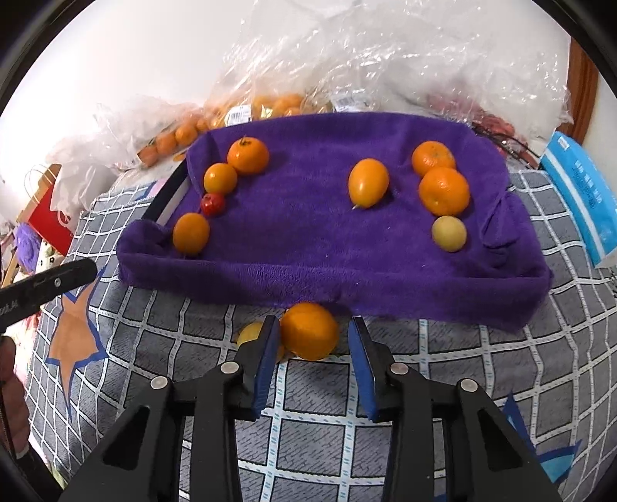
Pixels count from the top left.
The width across the loose orange works out to 33 millimeters.
Comparing the grey checked cloth and the purple towel, the smaller distance from the camera belongs to the grey checked cloth.
Checking the pale yellow fruit at (448, 233) against the oval orange fruit at (368, 182), the one with less depth is the pale yellow fruit.
